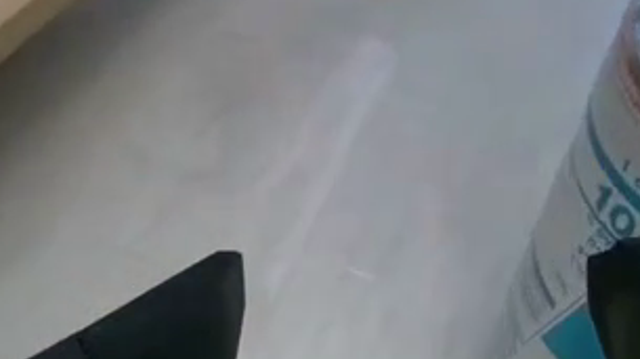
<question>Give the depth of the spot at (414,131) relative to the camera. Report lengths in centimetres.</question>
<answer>25.1</answer>
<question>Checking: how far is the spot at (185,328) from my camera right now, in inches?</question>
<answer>3.2</answer>
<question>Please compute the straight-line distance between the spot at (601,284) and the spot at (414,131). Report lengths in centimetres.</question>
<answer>15.1</answer>
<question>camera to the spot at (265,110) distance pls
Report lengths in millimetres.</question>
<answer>257</answer>
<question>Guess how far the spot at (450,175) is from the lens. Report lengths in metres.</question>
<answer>0.238</answer>
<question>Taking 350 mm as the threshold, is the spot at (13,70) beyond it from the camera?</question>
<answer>no</answer>
